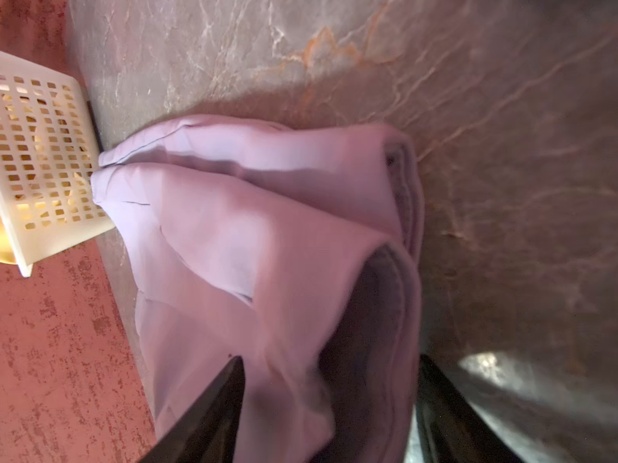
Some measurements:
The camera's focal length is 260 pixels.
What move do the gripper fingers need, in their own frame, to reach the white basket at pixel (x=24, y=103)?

The white basket is 35.5 cm left, 7.2 cm up and 26.6 cm forward.

